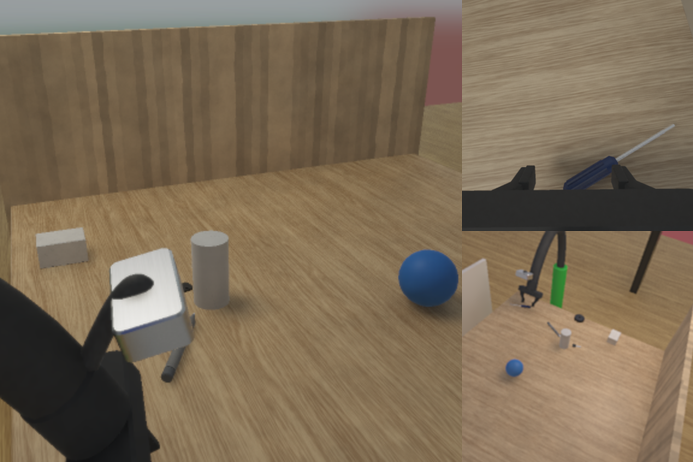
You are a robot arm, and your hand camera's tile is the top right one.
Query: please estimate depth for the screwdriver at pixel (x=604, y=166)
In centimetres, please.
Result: 15.6 cm.
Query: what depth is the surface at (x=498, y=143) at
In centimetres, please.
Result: 17.9 cm.
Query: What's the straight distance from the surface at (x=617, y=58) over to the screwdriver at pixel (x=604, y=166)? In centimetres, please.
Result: 9.9 cm.
